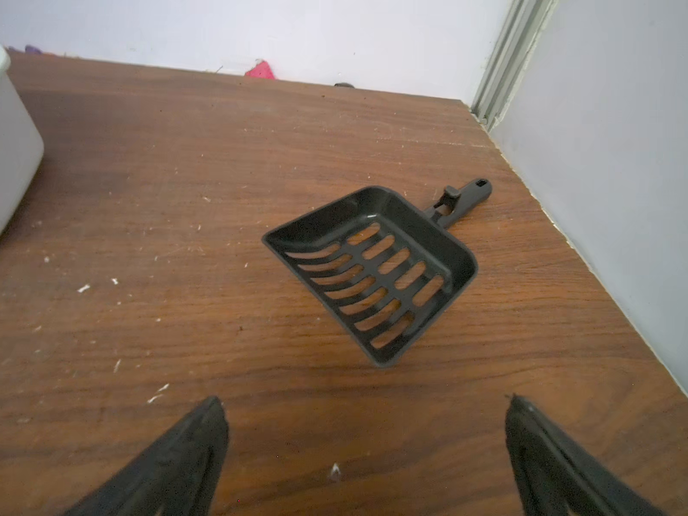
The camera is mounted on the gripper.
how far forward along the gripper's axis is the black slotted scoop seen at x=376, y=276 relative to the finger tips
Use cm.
10.9 centimeters.
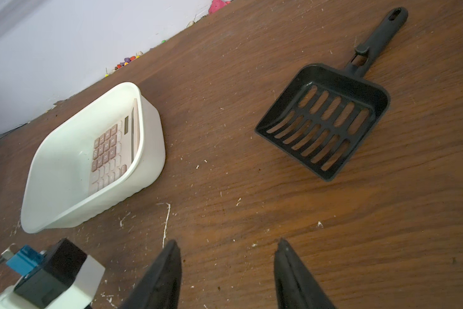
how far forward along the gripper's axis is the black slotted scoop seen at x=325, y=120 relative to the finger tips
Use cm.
16.9 centimeters.
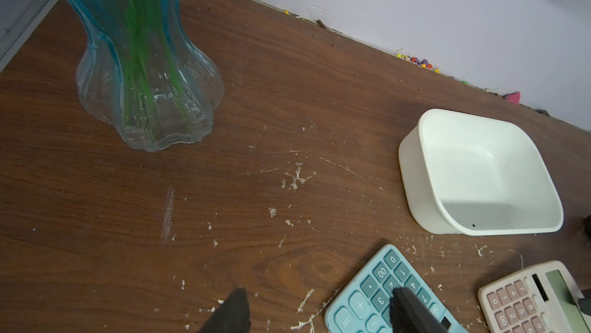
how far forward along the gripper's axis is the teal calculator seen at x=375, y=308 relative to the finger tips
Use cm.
9.6 centimeters.
